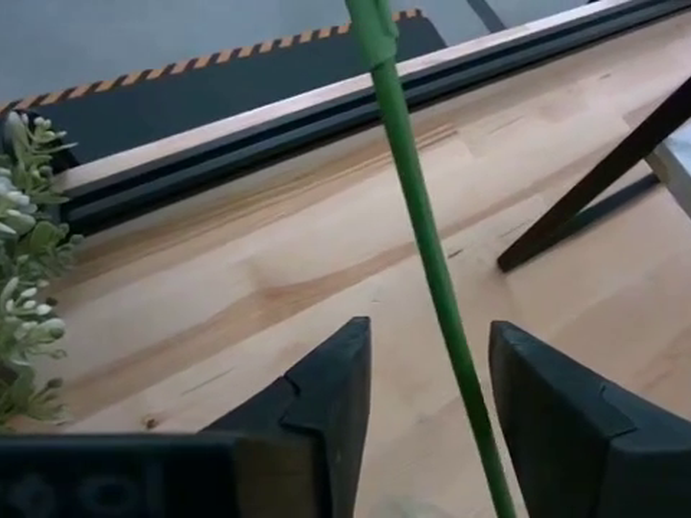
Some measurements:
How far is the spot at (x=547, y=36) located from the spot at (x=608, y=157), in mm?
As the crow flies, the spot at (x=547, y=36) to the spot at (x=608, y=157) is 233mm.
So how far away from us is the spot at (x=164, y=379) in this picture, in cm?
In this image, the depth of the spot at (x=164, y=379) is roughly 25.5cm.
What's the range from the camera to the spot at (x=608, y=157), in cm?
Looking through the camera, the spot at (x=608, y=157) is about 18.8cm away.
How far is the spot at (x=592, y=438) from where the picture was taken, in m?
The spot at (x=592, y=438) sits 0.059m from the camera.
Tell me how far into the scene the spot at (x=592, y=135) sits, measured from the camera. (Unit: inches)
The spot at (x=592, y=135) appears at a camera distance of 13.9in.
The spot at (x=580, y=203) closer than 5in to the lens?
no
